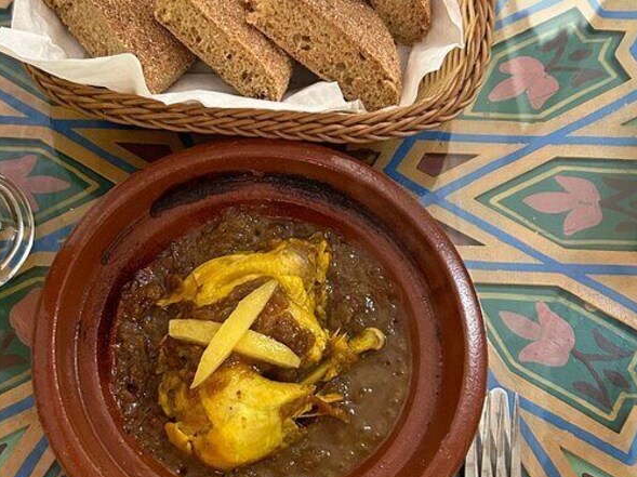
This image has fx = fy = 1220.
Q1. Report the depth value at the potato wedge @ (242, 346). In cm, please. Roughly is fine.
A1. 59

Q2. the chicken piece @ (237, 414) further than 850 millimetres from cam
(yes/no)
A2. no

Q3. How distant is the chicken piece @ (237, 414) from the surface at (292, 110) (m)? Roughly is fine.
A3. 0.17

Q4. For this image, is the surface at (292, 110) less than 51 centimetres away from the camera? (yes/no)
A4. no

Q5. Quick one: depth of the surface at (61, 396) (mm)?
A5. 587

